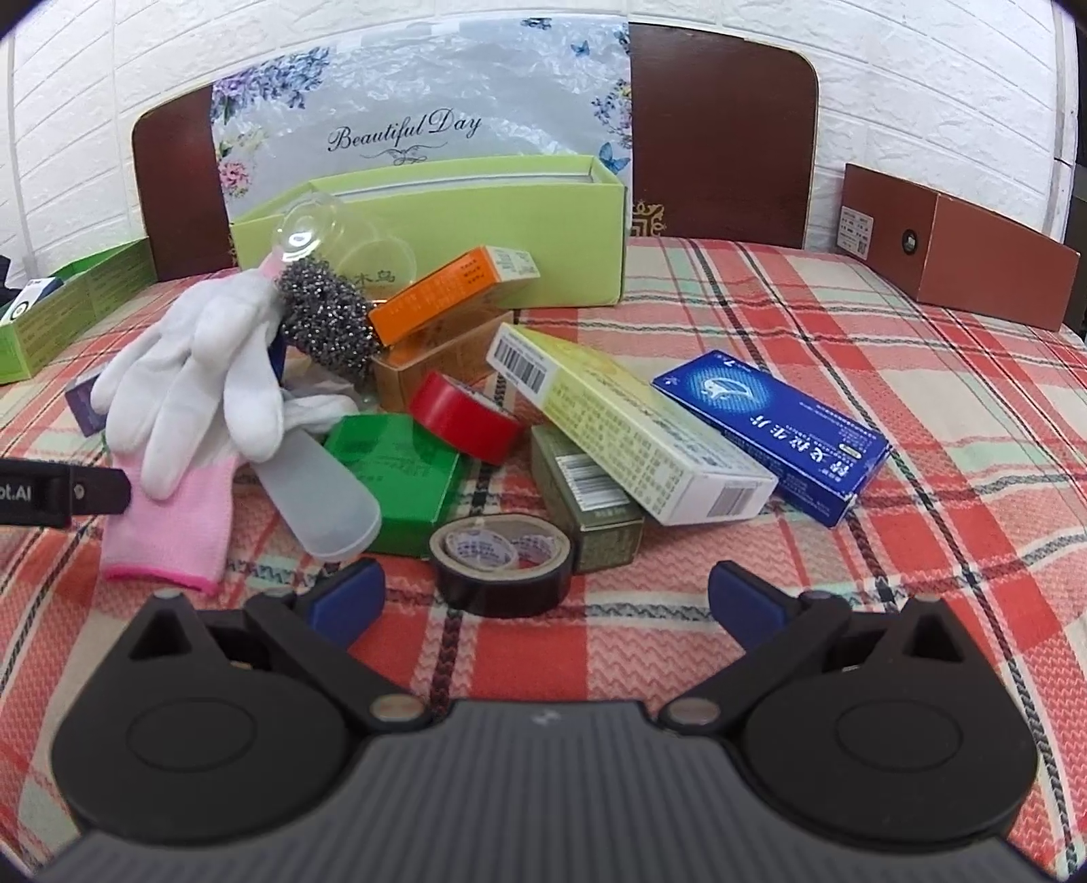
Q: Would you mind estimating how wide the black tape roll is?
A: I'd put it at 4.1 centimeters.
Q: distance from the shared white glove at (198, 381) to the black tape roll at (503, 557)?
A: I'd say 14.3 centimeters.
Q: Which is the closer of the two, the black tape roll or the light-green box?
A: That's the black tape roll.
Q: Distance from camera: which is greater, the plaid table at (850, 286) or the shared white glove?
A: Looks like the plaid table.
